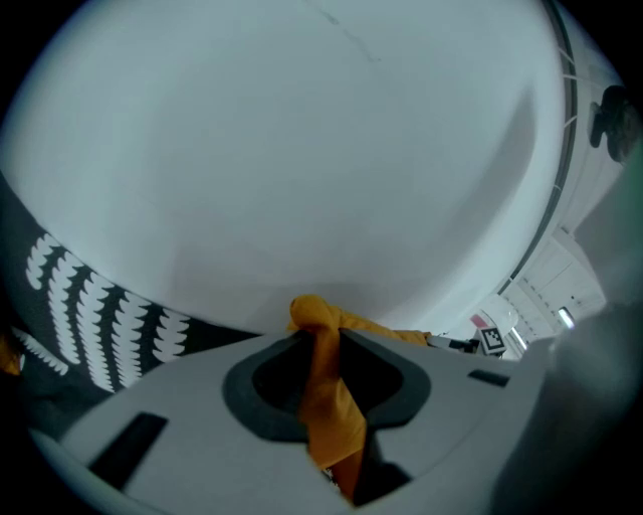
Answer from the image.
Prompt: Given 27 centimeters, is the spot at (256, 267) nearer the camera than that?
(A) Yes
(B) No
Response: A

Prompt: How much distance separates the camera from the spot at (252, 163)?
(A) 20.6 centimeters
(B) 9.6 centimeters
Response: B

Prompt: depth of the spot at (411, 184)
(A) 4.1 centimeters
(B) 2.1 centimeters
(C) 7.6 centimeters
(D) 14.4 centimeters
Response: D

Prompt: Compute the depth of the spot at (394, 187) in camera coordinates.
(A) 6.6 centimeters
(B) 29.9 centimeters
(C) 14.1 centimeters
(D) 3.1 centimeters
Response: C

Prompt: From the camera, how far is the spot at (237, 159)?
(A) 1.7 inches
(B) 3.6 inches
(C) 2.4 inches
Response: B

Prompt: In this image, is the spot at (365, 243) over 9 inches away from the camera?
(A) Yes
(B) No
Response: B

